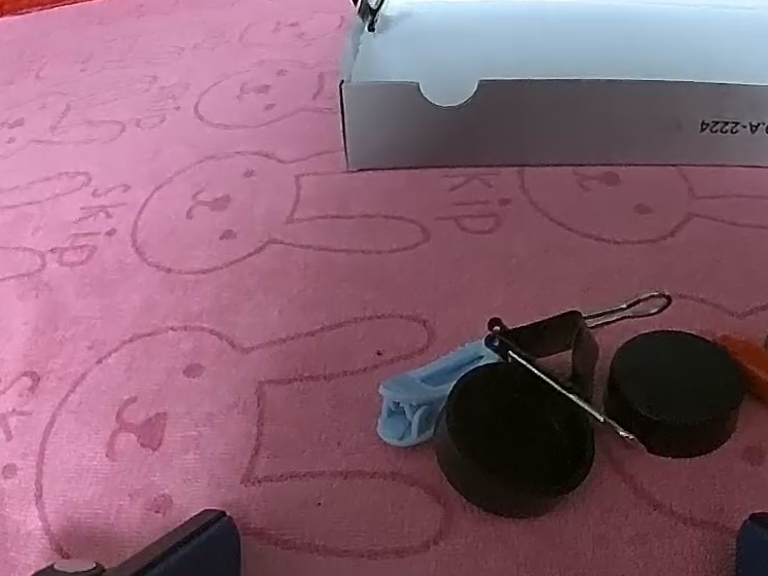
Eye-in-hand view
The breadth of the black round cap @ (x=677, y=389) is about 0.033 metres.
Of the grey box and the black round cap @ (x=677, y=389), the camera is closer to the black round cap.
